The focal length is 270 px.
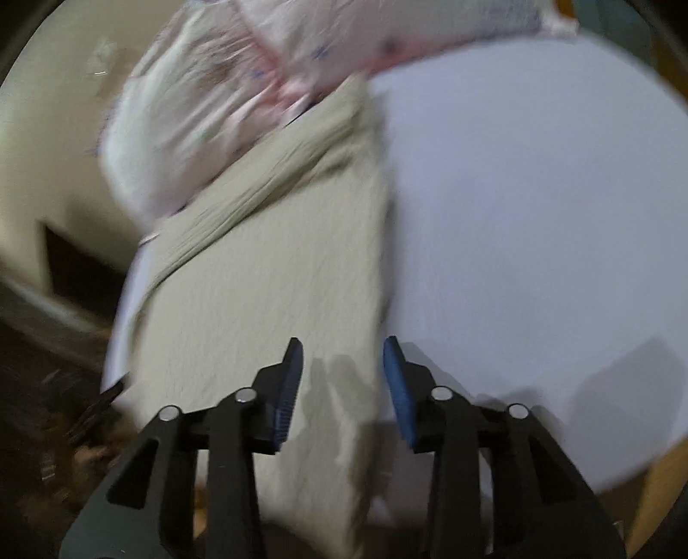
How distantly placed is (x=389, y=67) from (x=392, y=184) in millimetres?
268

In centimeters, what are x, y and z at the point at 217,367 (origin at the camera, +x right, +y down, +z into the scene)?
(-9.6, 6.5, 18.2)

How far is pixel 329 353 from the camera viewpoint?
0.442 feet

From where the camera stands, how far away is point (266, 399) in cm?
7.7

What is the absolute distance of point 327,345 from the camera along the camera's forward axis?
0.14 metres

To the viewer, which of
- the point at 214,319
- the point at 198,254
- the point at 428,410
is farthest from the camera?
the point at 198,254

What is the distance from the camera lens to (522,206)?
0.11m

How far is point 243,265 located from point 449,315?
7.04 inches

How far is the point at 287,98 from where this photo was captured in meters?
0.33

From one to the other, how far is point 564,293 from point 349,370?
0.348ft

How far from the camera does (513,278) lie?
0.319ft

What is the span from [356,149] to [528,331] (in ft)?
0.61

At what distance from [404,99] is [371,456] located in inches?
11.28

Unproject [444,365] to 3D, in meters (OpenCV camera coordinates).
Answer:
(0.043, 0.034, 0.101)

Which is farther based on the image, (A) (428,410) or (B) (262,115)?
(B) (262,115)

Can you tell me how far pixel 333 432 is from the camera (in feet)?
0.37

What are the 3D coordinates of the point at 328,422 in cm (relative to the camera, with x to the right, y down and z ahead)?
(-0.7, 6.8, 11.7)

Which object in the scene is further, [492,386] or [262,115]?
[262,115]

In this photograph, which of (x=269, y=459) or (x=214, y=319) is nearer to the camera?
(x=269, y=459)

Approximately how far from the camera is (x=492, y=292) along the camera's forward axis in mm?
101

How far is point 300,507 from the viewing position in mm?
100

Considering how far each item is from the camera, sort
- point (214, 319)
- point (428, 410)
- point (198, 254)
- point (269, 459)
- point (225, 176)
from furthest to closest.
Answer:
point (225, 176), point (198, 254), point (214, 319), point (269, 459), point (428, 410)

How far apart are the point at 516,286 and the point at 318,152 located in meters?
0.20
